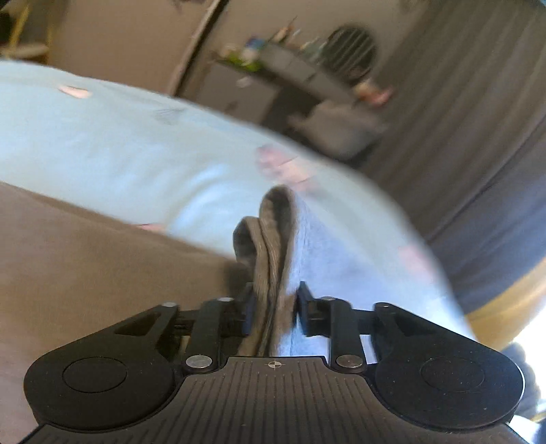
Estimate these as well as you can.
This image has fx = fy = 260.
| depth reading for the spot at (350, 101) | 1452 millimetres |
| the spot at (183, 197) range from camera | 271 millimetres |
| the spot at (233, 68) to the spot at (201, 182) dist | 1142 millimetres |
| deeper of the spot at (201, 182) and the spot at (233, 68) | the spot at (233, 68) |
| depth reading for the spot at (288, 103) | 1399 millimetres |
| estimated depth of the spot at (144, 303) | 143 millimetres |
